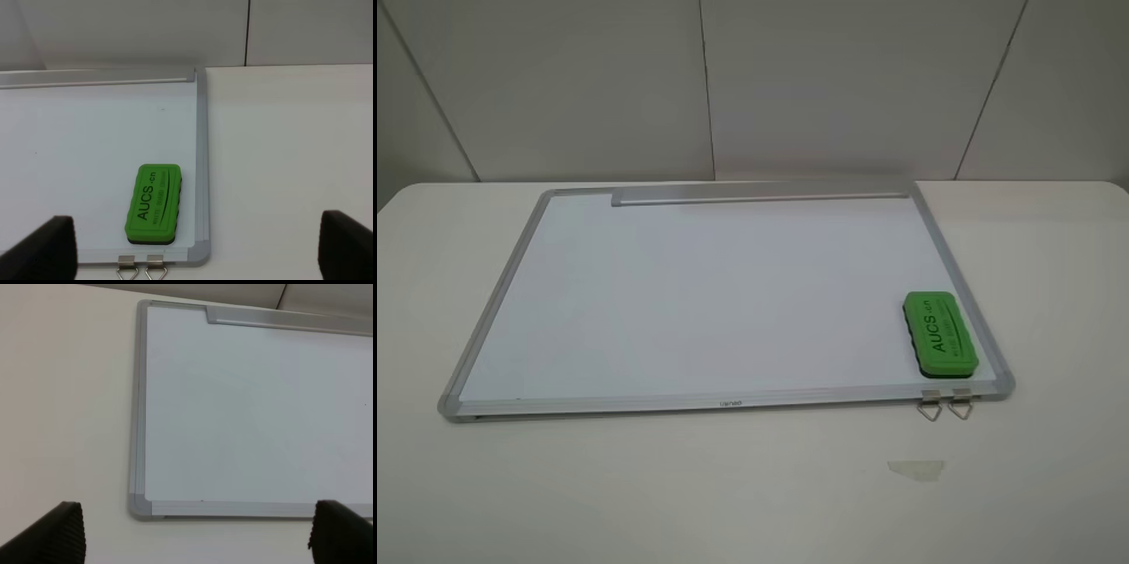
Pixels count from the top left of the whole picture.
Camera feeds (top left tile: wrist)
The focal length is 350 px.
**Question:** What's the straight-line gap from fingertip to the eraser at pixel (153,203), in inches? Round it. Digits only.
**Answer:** 12

